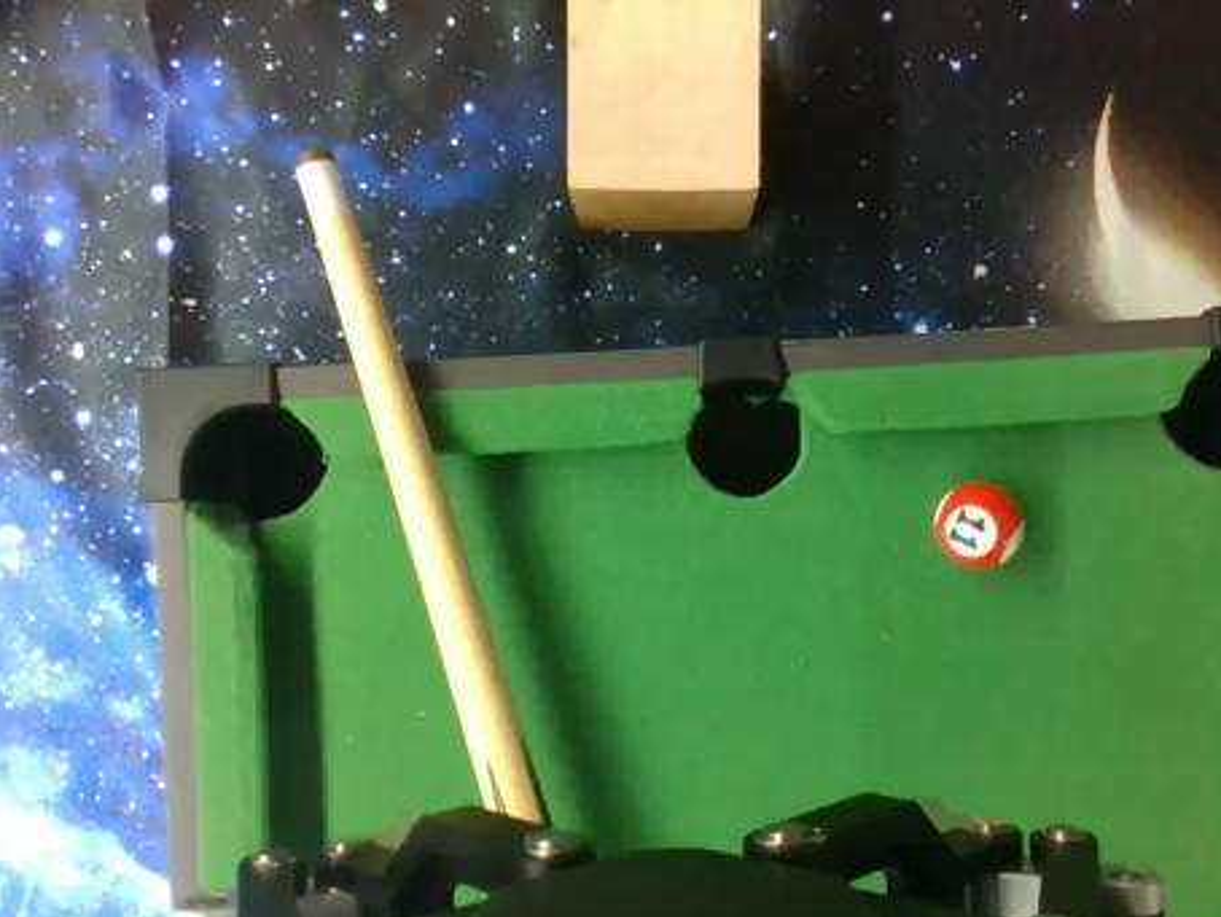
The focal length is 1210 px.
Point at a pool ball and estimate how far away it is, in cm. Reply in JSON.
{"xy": [980, 514], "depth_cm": 34.2}
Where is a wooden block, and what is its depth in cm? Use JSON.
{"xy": [662, 52], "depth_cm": 35.7}
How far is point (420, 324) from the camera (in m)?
0.413
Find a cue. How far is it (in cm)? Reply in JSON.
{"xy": [482, 695], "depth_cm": 33.3}
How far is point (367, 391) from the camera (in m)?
0.337
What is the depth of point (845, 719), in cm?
36.5
